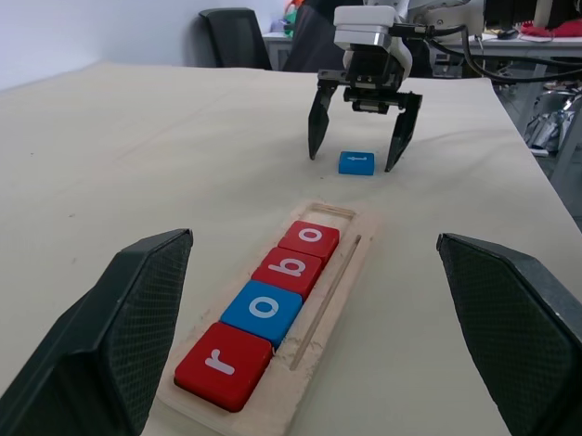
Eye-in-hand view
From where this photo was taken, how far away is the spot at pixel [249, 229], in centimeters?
Maybe 27 cm.

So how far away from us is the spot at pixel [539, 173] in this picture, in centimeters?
About 34 cm from the camera.

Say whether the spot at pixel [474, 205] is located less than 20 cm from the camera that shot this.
no

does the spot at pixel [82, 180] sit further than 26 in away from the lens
no

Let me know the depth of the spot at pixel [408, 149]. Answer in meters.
About 0.38 m from the camera.

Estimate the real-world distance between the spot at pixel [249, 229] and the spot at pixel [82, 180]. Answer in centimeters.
Roughly 18 cm in a straight line.

